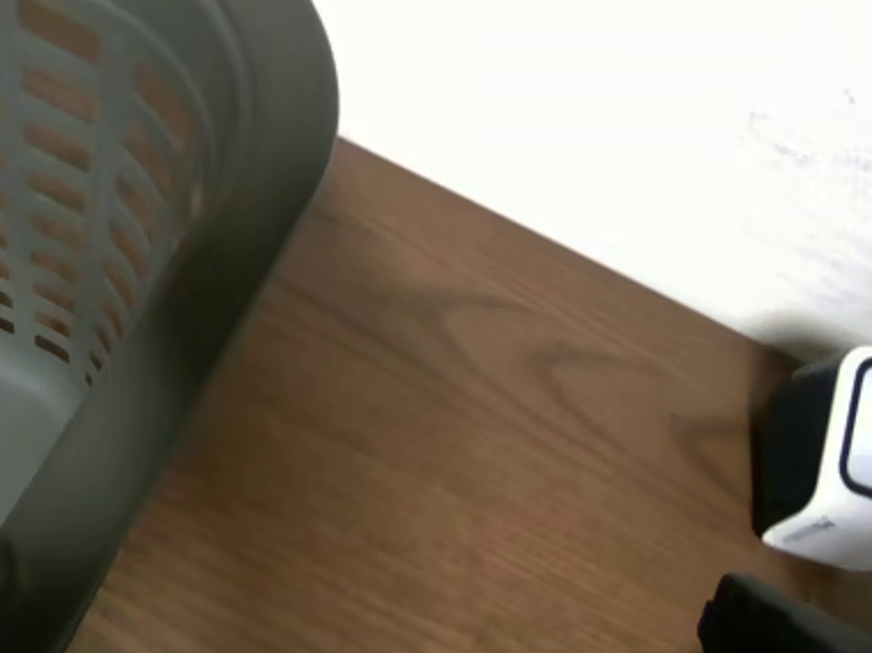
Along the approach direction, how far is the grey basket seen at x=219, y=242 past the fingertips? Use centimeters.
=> 6.7 cm
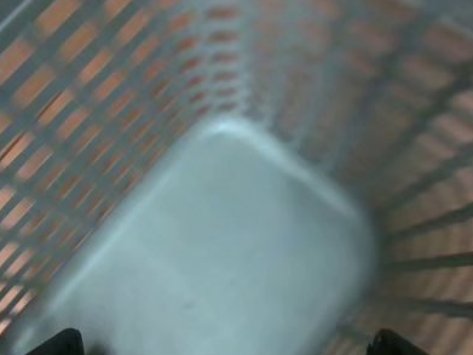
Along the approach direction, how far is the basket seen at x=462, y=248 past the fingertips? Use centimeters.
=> 14.3 cm
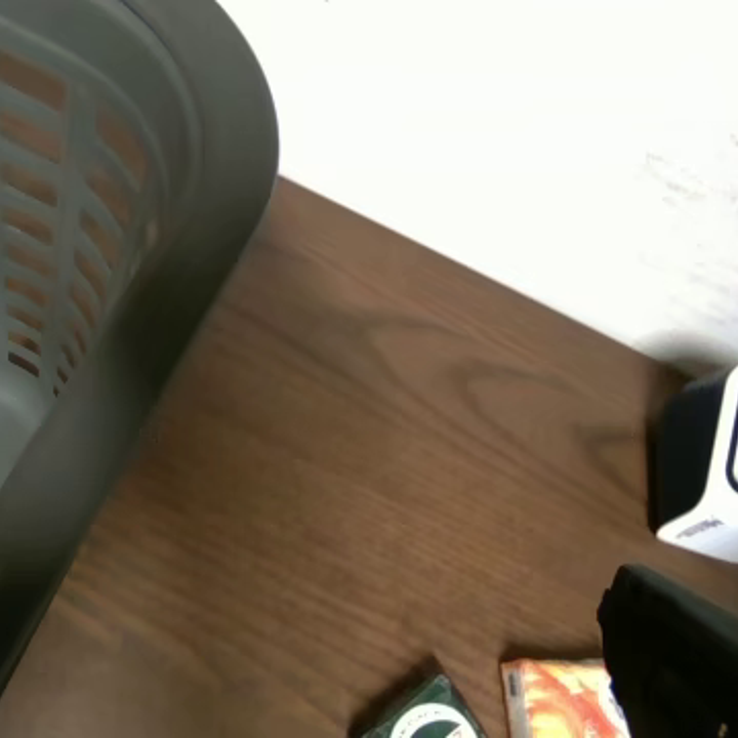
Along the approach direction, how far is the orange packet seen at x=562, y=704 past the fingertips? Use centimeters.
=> 18.7 cm
